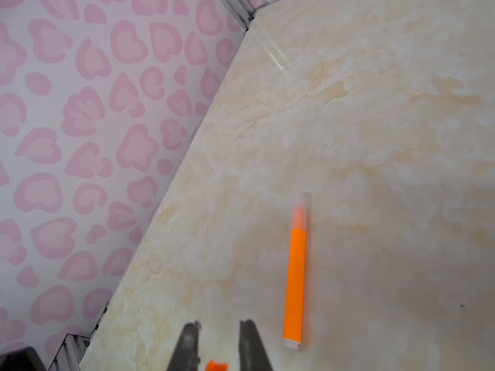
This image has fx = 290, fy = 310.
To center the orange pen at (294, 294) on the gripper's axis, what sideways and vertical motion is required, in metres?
0.073 metres right and 0.120 metres down
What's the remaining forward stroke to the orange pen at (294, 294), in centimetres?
12.5 centimetres
